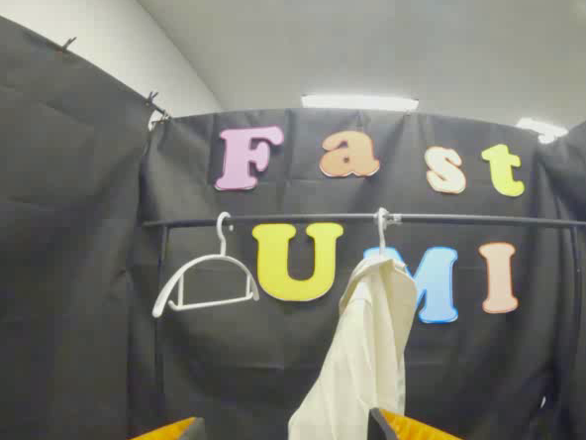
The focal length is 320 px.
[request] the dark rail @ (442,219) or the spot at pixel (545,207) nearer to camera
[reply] dark rail @ (442,219)
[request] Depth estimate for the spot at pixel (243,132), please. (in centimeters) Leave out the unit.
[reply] 143
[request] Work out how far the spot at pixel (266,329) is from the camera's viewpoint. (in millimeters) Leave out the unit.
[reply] 1073
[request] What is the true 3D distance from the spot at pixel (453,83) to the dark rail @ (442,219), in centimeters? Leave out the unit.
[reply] 270
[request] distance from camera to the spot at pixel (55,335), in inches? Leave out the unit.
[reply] 30
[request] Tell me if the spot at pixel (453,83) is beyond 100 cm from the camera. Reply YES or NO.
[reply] YES.
